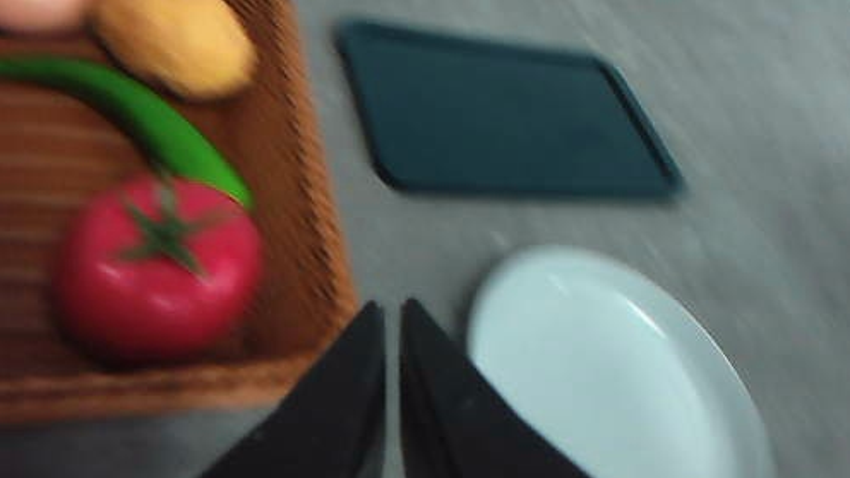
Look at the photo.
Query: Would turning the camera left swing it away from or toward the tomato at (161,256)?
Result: Toward
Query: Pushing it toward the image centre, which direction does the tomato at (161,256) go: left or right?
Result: Right
